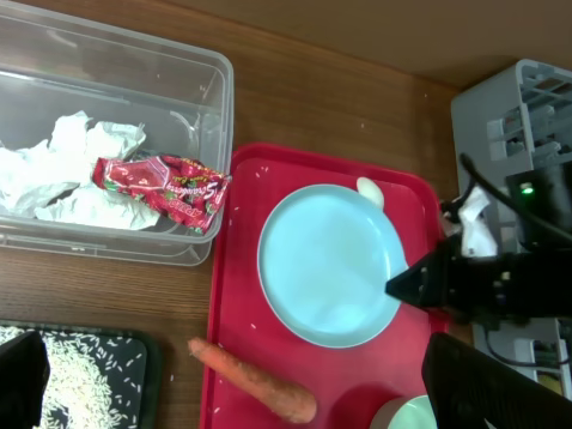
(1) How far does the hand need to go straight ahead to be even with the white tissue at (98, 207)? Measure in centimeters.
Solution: approximately 27.3 cm
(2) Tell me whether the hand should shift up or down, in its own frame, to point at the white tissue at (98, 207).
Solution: down
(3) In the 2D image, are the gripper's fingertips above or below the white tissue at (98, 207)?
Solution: below
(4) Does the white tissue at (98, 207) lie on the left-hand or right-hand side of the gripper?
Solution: left
